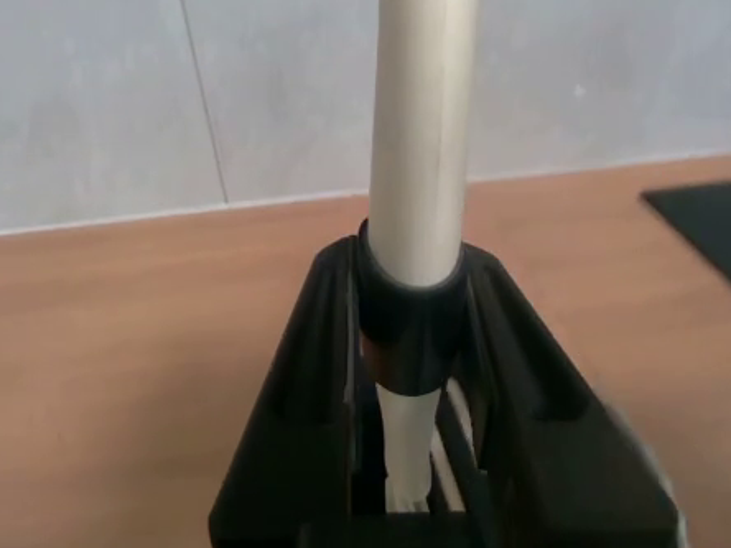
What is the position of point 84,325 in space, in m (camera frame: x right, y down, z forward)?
(-0.259, 0.047, 0.491)

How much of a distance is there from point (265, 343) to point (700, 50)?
65.6 centimetres

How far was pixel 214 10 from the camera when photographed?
1.709 feet

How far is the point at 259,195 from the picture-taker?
666 millimetres

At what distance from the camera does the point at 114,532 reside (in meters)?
0.351

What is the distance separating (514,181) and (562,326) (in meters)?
0.266

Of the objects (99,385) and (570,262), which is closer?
(99,385)

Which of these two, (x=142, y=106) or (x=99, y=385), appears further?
(x=142, y=106)

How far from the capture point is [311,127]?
0.624 m

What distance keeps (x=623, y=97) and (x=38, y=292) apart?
28.65 inches

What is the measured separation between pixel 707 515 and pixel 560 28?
20.35 inches

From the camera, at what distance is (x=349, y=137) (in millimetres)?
642

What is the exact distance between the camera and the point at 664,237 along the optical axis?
626mm

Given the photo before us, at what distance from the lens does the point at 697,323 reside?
20.63 inches

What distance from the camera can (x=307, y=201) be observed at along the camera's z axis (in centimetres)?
65.5

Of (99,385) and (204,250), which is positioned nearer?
(99,385)

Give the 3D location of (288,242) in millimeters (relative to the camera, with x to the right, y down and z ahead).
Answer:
(-84, -35, 592)
